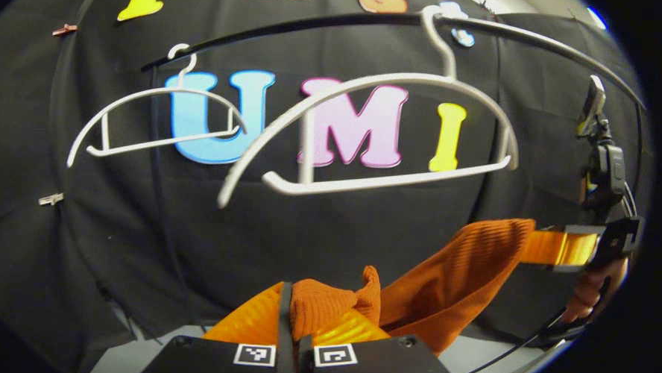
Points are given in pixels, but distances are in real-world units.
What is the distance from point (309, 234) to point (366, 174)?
0.967 feet

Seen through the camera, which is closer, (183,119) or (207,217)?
(183,119)

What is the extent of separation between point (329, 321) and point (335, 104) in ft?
2.199

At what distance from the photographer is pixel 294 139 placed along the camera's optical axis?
681 millimetres

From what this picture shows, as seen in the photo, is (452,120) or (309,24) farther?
(452,120)

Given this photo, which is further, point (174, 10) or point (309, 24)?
point (174, 10)

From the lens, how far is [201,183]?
2.119 ft

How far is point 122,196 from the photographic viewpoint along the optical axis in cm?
56.7

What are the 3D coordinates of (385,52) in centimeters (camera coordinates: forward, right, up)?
(68.1, 20.7, 50.9)

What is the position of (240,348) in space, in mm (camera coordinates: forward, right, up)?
(63, -29, -68)

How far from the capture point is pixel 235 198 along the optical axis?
692 millimetres

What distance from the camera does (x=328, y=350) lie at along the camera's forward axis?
6.9cm

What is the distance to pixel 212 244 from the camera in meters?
0.723

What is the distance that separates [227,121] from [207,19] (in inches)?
15.75

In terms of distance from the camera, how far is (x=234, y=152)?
2.119ft

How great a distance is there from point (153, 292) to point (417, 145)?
50.42 inches

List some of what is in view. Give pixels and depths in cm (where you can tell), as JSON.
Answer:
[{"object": "white hanger", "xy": [370, 132]}, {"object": "black rail", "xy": [341, 20], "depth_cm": 19.0}]

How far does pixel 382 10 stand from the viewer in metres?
0.629
